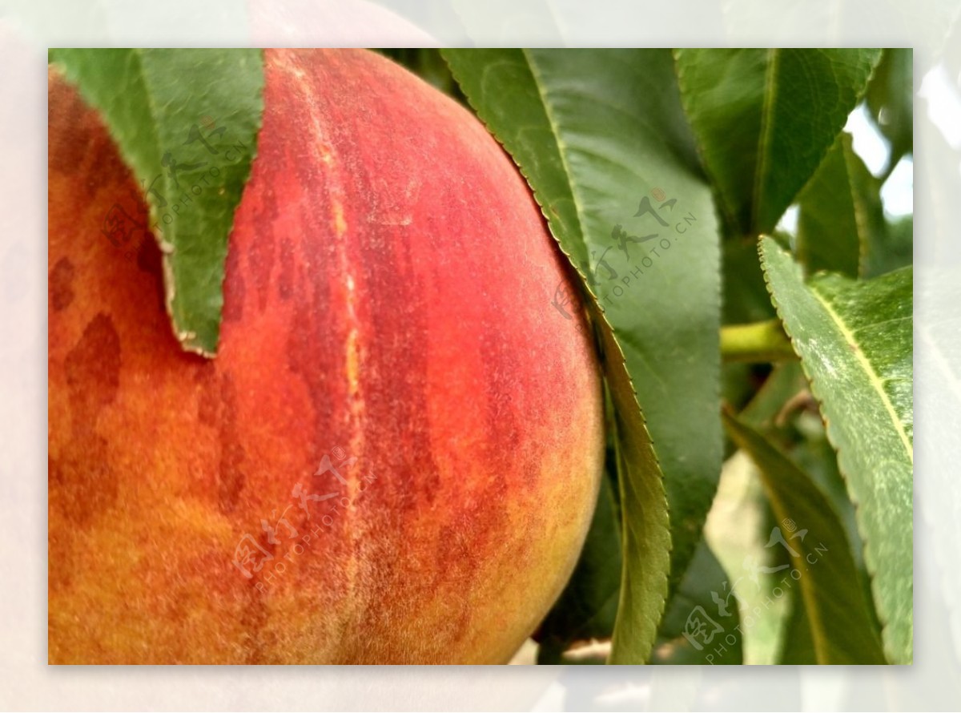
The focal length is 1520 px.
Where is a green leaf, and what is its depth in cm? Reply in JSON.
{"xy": [631, 280], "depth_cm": 19.9}
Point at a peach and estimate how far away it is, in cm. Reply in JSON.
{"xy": [317, 396], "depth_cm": 16.2}
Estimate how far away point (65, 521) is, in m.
0.161
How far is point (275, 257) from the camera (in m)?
0.162
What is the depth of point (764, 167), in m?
0.213
